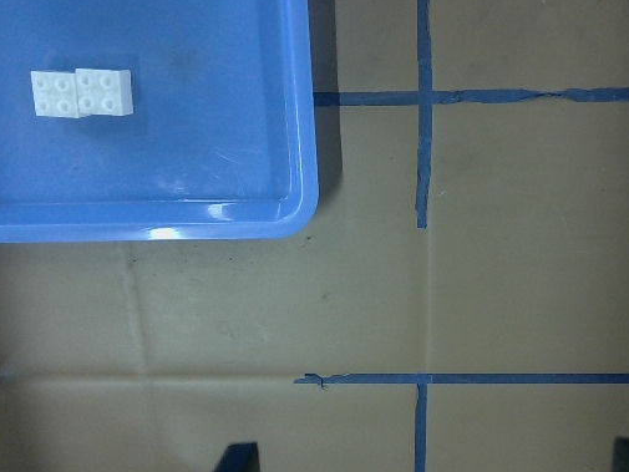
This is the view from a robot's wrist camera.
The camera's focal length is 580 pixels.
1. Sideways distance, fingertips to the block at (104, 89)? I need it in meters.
Left: 0.220 m.
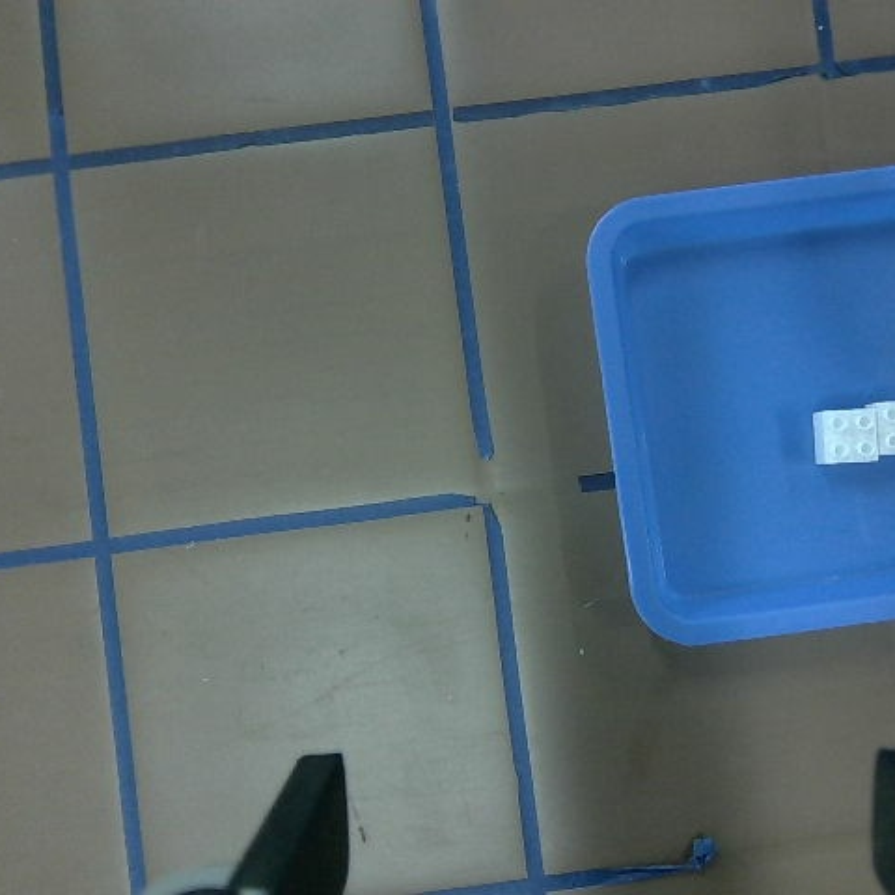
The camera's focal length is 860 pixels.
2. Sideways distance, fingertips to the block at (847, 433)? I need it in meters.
Right: 0.167 m.
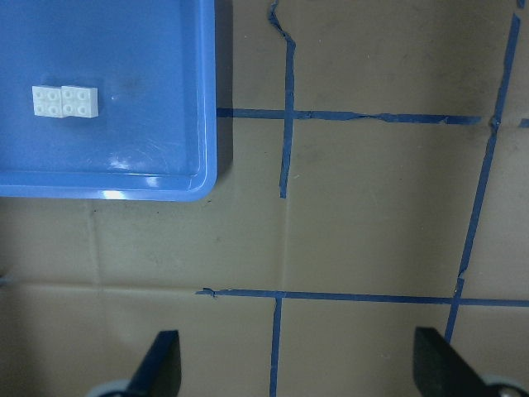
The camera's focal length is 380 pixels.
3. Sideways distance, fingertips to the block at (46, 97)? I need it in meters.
Left: 0.257 m.
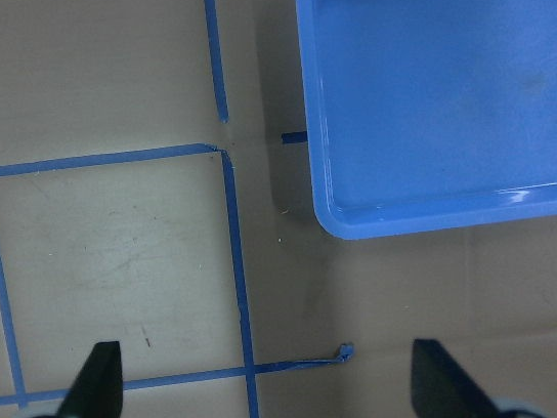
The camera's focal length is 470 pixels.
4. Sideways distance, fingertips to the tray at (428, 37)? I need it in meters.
Right: 0.175 m.
